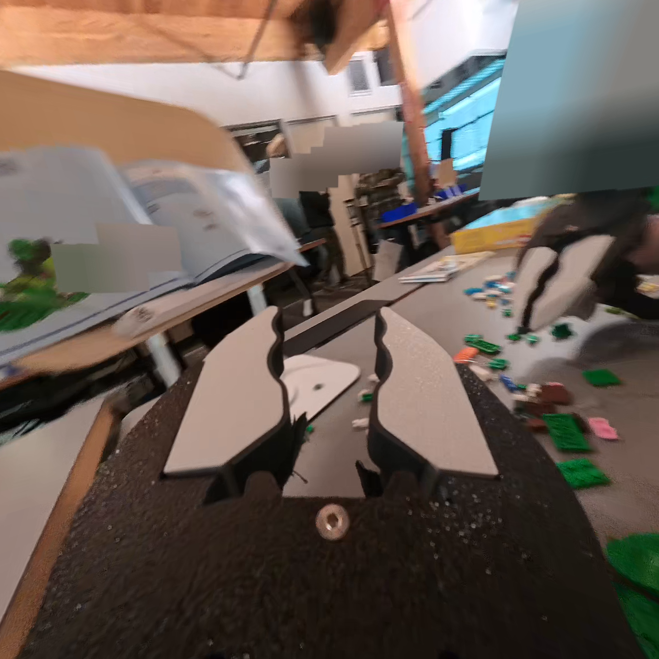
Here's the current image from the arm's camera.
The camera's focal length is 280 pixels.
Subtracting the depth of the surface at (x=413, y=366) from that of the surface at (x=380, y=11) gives 303.6 centimetres.
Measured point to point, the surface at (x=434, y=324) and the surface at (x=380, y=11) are 451.6 centimetres apart.
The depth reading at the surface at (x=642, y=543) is 12.6 centimetres.
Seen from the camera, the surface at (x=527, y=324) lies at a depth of 25.2 centimetres.
